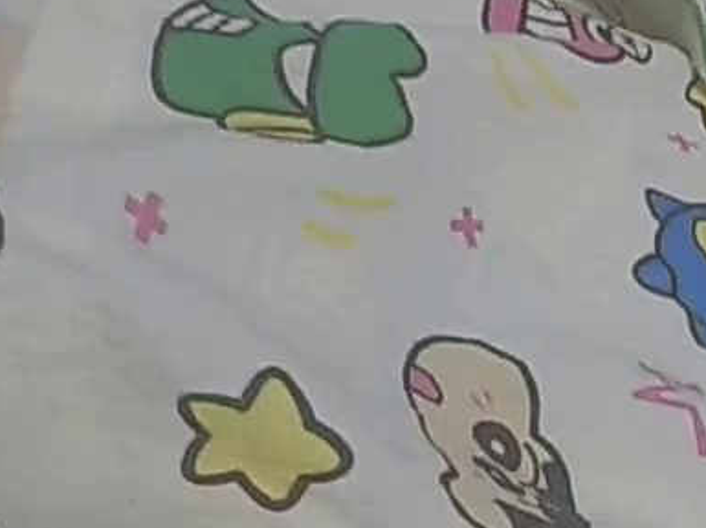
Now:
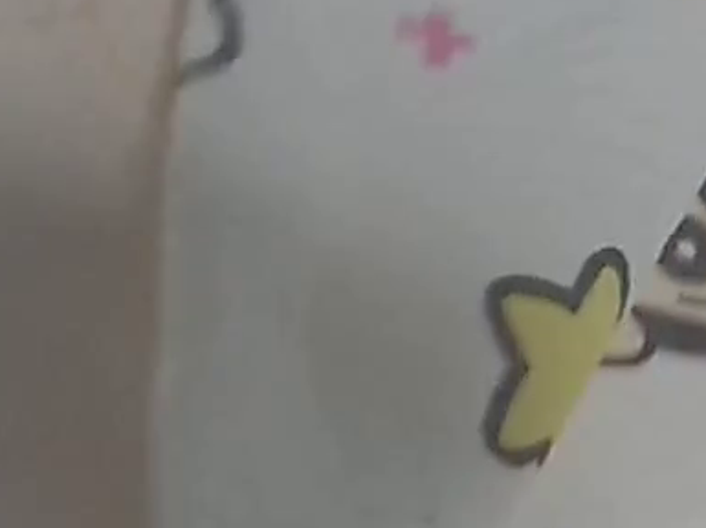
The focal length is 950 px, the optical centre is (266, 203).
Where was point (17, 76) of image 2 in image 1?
out of view
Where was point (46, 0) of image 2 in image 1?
out of view
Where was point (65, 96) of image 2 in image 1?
out of view
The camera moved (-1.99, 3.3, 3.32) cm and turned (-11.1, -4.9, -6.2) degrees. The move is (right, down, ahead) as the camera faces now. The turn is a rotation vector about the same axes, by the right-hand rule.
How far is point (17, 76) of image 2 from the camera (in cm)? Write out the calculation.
Match in image 1: out of view, so can't triangulate
Estimated depth ≈ 9.0 cm
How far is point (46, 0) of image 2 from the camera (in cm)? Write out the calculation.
Match in image 1: out of view, so can't triangulate
Estimated depth ≈ 9.4 cm
